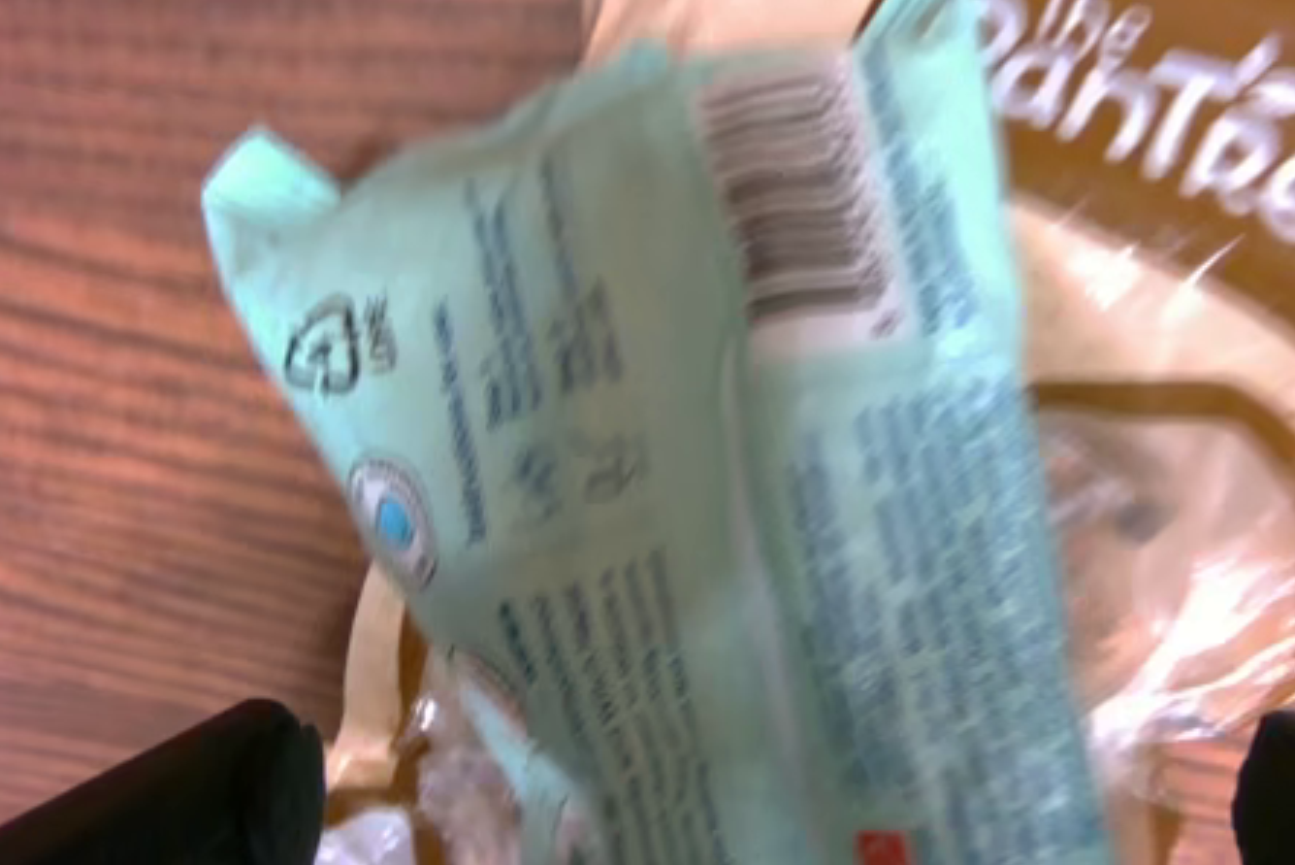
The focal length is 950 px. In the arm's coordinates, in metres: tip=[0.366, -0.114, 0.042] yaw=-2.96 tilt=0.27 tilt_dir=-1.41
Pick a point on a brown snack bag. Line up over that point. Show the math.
Brown snack bag: at (1226, 161)
Going straight down, the gripper lands at: (755, 585)
Offset right in the image: about 0.065 m
Offset up in the image: about 0.063 m
Image right, in the arm's axes = (cos(yaw), sin(yaw)) = (cos(-2.96), sin(-2.96)) = (-0.984, -0.181)
Image up, in the arm's axes = (-sin(yaw), cos(yaw)) = (0.181, -0.984)
Move = offset right * image right + offset up * image up = 0.065 * (-0.984, -0.181) + 0.063 * (0.181, -0.984) = (-0.053, -0.074) m
New position = tip + move = (0.366, -0.114) + (-0.053, -0.074) = (0.313, -0.188) m
Length of the move = sqrt((-0.053)^2 + (-0.074)^2) = 0.091 m
Lined up before the move (within 0.02 m)? 0.091 >= 0.02, so no
